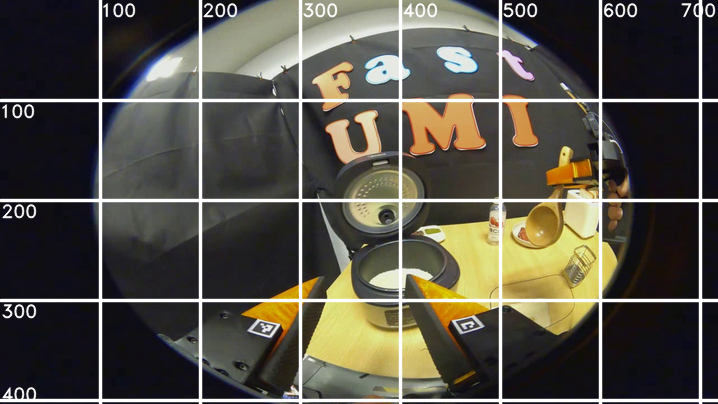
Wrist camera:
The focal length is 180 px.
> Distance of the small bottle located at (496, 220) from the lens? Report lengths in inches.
19.0
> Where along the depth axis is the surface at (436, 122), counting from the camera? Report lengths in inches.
25.9
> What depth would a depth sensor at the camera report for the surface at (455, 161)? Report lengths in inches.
27.3
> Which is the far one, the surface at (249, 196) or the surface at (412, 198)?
surface at (249, 196)
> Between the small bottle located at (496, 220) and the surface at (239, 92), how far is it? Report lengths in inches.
54.8
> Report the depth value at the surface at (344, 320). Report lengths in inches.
14.2
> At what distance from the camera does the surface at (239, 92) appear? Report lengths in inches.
25.1
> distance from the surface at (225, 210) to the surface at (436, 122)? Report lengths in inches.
38.1
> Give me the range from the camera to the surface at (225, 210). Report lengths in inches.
22.2
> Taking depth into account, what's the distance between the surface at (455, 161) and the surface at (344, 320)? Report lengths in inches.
30.8
